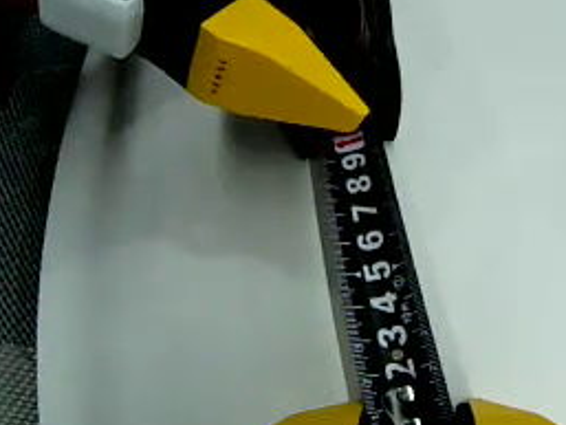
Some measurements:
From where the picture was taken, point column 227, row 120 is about 19.2 centimeters away.
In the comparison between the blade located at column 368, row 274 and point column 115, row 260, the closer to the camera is the blade located at column 368, row 274.
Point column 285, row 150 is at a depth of 17.7 centimeters.
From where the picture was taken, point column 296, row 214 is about 16.4 centimeters away.
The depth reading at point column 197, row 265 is 16.7 centimeters.
